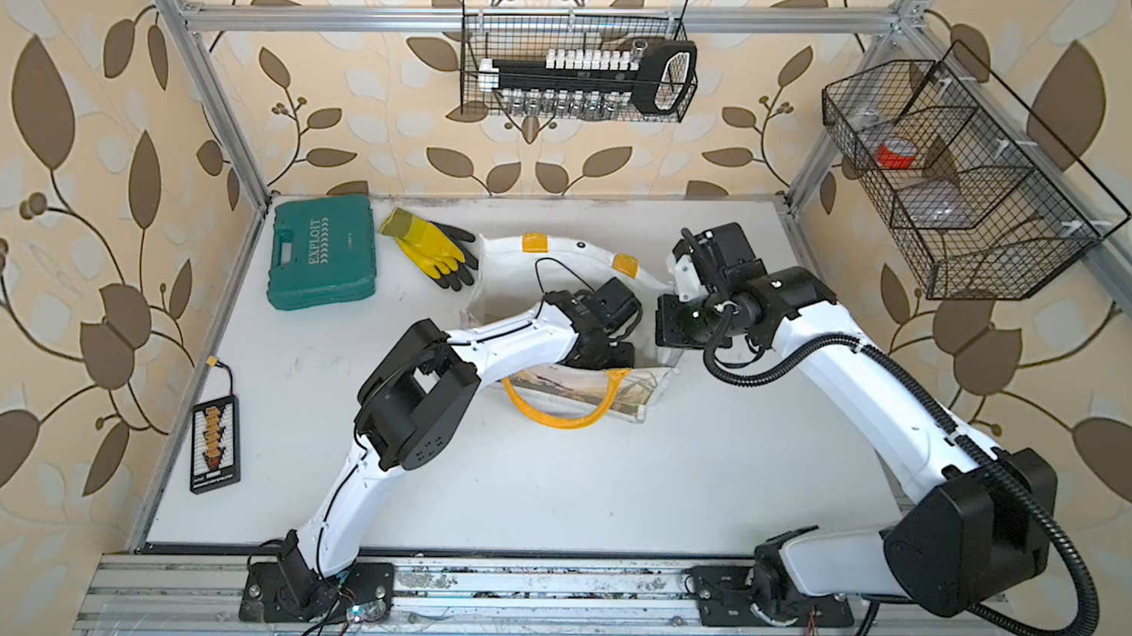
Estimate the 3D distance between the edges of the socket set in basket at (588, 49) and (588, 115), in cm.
10.4
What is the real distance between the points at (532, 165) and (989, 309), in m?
0.787
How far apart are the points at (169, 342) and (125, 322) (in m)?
0.137
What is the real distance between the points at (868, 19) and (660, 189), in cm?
47.2
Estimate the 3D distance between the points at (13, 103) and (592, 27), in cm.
79.7
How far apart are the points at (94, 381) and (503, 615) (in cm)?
63.6
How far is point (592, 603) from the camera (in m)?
0.755
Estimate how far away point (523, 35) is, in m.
0.940
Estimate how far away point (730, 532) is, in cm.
80.2
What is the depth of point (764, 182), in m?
1.228
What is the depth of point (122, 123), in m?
0.826
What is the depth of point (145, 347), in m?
0.882
